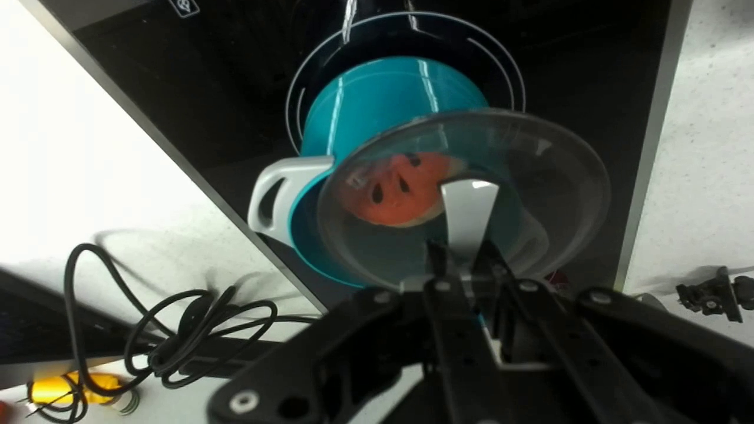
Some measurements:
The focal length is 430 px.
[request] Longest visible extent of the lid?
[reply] 0.106m.
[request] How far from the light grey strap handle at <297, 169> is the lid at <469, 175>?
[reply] 0.070m.
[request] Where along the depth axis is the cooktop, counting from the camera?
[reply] 0.236m.
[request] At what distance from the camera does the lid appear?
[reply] 0.145m.
